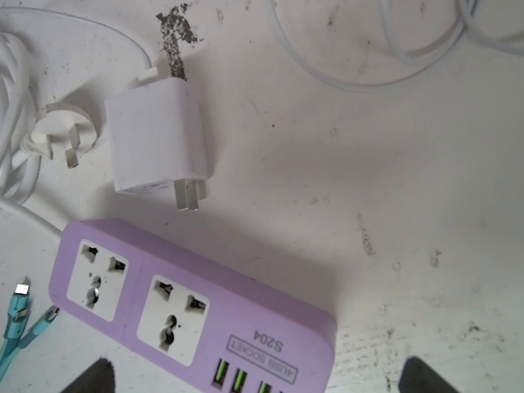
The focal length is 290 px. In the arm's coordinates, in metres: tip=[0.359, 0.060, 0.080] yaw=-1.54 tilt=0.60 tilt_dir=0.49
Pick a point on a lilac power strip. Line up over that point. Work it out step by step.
Lilac power strip: at (236, 337)
Going straight down, the gripper lands at: (280, 332)
Error right in the picture ≈ -0.021 m
Error up in the picture ≈ -0.004 m
Picture right, in the arm's axes = (cos(yaw), sin(yaw)) = (cos(-1.54), sin(-1.54)) = (0.031, -1.000)
Picture up, in the arm's axes = (-sin(yaw), cos(yaw)) = (1.000, 0.031)
Move = error right × picture right + error up × picture up = -0.021 × (0.031, -1.000) + (-0.004) × (1.000, 0.031) = (-0.005, 0.021) m
Goal = tip + move = (0.359, 0.060) + (-0.005, 0.021) = (0.354, 0.081) m
Length of the move = √((-0.005)² + 0.021²) = 0.022 m
Lined up before the move (within 0.02 m)? 0.022 ≥ 0.02, so no
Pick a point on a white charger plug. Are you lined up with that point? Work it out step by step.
White charger plug: at (155, 127)
Going straight down, the gripper lands at: (280, 332)
Error right in the picture ≈ -0.066 m
Error up in the picture ≈ 0.094 m
Picture right, in the arm's axes = (cos(yaw), sin(yaw)) = (cos(-1.54), sin(-1.54)) = (0.031, -1.000)
Picture up, in the arm's axes = (-sin(yaw), cos(yaw)) = (1.000, 0.031)
Move = error right × picture right + error up × picture up = -0.066 × (0.031, -1.000) + 0.094 × (1.000, 0.031) = (0.092, 0.069) m
Goal = tip + move = (0.359, 0.060) + (0.092, 0.069) = (0.451, 0.129) m
Length of the move = √(0.092² + 0.069²) = 0.115 m
Lined up (within 0.02 m)? 0.115 ≥ 0.02, so no
